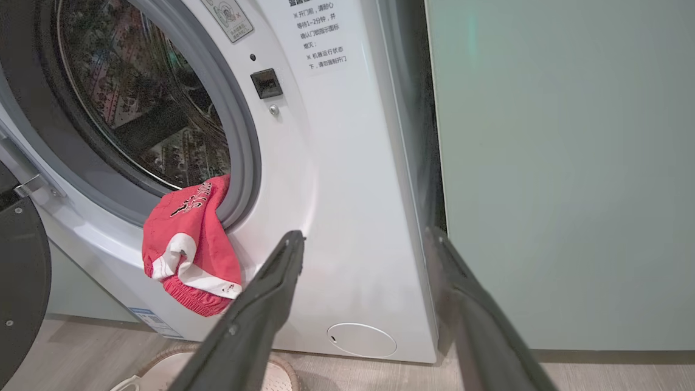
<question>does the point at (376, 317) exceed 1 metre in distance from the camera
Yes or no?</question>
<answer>no</answer>
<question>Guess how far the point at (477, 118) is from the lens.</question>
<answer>~0.220 metres</answer>
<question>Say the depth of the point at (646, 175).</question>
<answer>~0.217 metres</answer>
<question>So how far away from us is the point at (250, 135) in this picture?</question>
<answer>~0.300 metres</answer>
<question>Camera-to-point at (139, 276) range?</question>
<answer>~0.506 metres</answer>
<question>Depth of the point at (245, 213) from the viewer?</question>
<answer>~0.377 metres</answer>
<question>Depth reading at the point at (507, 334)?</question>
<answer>~0.063 metres</answer>
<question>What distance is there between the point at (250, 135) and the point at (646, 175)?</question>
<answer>~0.347 metres</answer>
